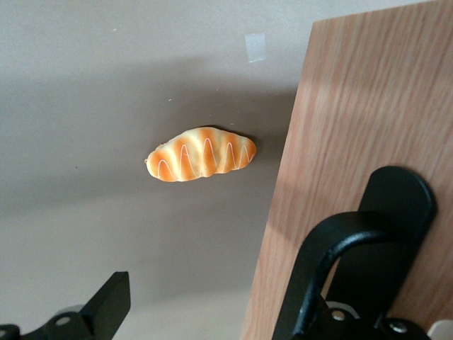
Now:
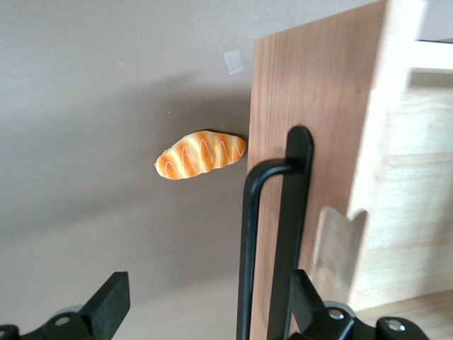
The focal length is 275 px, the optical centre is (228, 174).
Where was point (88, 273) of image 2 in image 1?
[51, 278]
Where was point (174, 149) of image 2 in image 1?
[171, 145]
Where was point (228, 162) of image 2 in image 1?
[233, 167]
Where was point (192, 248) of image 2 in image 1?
[178, 260]
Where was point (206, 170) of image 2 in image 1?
[206, 174]
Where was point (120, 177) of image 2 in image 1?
[102, 171]
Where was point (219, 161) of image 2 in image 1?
[223, 165]
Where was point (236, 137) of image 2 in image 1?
[246, 139]
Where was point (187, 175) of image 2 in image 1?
[184, 178]
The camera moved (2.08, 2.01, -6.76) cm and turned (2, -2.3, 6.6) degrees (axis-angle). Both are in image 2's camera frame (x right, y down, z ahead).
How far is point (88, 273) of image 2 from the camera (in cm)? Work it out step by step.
Match in image 1: (51, 278)
Lens distortion: small
Without the rotation = (51, 278) rotated by (-2, 2.3, -6.6) degrees = (77, 305)
Shift in y = 305 − 273 = 32 px
Pixels from centre = 305 − 174 = 131 px
Depth = (focal length × move down − pixels from centre × move ahead) / shift = (275 × 2.01 − 131 × (-6.76)) / 32 = (552.75 − (-885.56)) / 32 = 1438.31 / 32 = 44.9 cm
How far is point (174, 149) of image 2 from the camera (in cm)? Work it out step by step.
Match in image 1: (171, 145)
Lens distortion: small
Without the rotation = (171, 145) rotated by (-2, 2.3, -6.6) degrees = (180, 161)
Shift in y = 161 − 149 = 12 px
Pixels from centre = 161 − 174 = -13 px
Depth = (focal length × move down − pixels from centre × move ahead) / shift = (275 × 2.01 − (-13) × (-6.76)) / 12 = (552.75 − 87.88) / 12 = 464.87 / 12 = 38.7 cm
